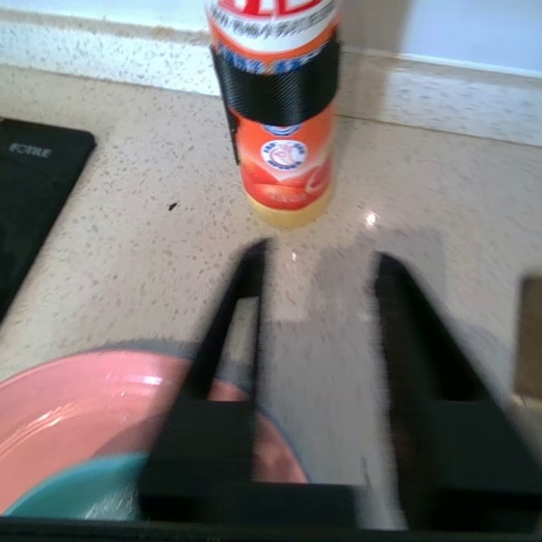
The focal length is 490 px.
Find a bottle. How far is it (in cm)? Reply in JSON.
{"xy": [273, 35], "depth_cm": 18.4}
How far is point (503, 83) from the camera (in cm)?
30.9
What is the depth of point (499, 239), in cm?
30.2
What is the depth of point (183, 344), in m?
0.282
